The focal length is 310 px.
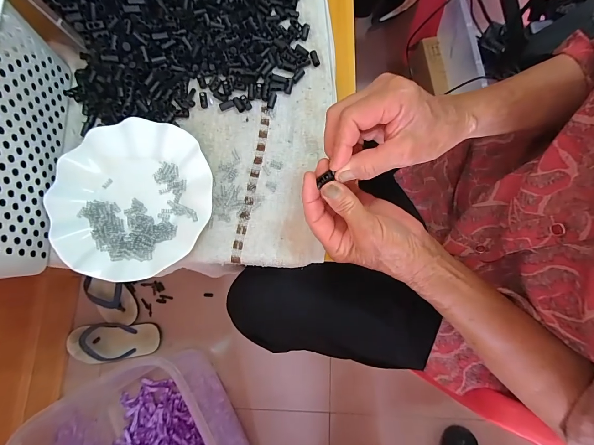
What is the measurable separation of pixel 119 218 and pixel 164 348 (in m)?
0.56

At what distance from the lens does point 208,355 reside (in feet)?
2.64

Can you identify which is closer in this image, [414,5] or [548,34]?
[548,34]

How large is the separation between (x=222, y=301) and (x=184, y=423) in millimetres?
288

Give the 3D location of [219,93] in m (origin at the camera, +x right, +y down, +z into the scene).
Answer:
(-0.097, -0.161, 0.387)

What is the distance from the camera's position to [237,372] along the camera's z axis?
81.3 cm

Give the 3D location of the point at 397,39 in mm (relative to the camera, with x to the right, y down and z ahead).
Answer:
(327, -599, 1012)

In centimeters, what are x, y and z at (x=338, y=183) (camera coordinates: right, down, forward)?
(3.7, -3.5, 27.6)

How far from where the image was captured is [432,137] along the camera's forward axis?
0.25 m

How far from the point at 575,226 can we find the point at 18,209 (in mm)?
535

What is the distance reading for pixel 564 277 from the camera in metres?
0.28

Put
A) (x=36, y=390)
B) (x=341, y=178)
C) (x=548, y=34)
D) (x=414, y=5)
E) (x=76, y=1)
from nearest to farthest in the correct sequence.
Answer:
1. (x=341, y=178)
2. (x=76, y=1)
3. (x=548, y=34)
4. (x=36, y=390)
5. (x=414, y=5)

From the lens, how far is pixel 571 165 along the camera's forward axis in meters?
0.28

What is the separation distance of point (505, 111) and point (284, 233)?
248 mm

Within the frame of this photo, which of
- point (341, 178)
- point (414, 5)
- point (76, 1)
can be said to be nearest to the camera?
point (341, 178)

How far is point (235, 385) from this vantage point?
31.28 inches

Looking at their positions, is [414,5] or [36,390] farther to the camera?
[414,5]

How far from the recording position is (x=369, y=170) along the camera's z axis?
0.26 meters

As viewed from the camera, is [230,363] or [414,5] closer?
[230,363]

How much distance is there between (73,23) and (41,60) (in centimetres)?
5.7

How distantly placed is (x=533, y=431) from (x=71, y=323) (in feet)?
3.22

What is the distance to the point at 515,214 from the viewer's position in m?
0.31

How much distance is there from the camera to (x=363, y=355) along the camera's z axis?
40.2 centimetres
